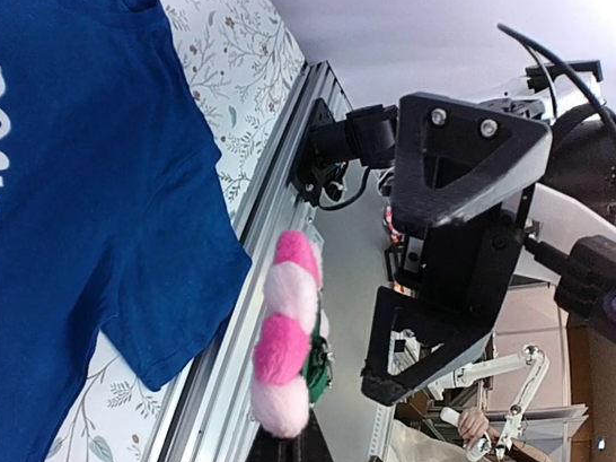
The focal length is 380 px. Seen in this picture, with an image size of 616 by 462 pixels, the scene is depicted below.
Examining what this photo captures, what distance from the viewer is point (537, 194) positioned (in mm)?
166

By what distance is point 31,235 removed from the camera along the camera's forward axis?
0.695ft

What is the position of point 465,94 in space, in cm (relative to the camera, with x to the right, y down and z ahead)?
(31.0, -26.5, 68.0)

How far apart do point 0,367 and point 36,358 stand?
2.7 centimetres

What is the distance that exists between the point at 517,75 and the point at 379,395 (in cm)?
68.5

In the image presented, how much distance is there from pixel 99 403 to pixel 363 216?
0.580 meters

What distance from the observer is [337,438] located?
3.02 inches

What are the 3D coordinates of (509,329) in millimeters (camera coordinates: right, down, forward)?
(1919, 932, 3249)

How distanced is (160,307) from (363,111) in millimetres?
362

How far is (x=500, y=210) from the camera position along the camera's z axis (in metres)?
0.170

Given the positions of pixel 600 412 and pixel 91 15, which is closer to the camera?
pixel 91 15

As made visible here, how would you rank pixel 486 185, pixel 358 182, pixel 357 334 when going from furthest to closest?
pixel 358 182
pixel 357 334
pixel 486 185

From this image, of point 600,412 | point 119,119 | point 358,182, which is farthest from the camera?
point 600,412

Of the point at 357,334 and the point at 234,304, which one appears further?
the point at 357,334

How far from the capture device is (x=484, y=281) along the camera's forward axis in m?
0.176

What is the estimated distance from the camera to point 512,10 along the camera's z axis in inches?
19.79

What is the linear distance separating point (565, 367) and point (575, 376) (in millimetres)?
295

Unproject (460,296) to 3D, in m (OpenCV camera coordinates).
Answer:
(0.082, 0.035, 0.193)

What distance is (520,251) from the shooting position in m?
0.160

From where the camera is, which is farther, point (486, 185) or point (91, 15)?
point (91, 15)

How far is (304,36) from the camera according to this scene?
642 mm

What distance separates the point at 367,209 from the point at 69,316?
2.003 ft

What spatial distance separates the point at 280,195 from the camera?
493 millimetres
